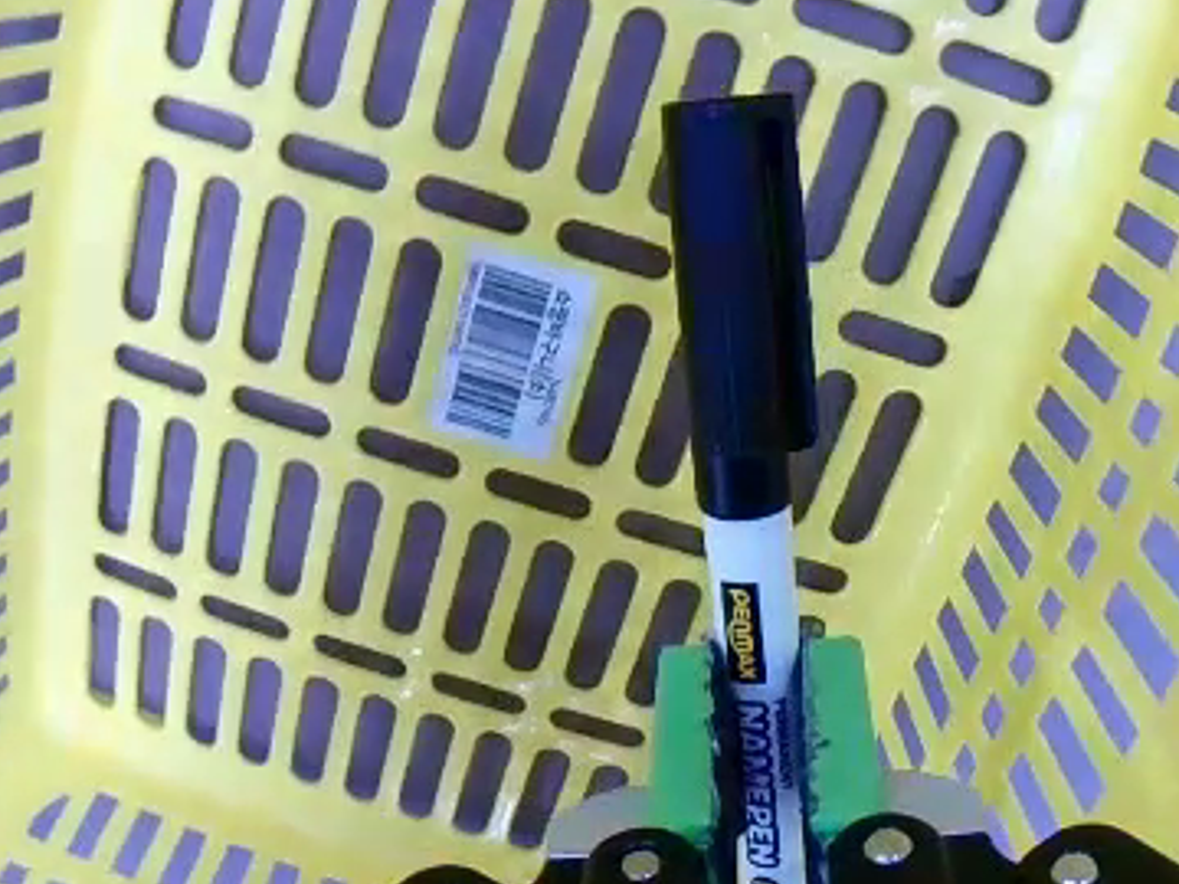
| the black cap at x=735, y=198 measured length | 47 millimeters |
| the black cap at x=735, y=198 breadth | 14 millimeters |
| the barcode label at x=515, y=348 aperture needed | 25 millimeters |
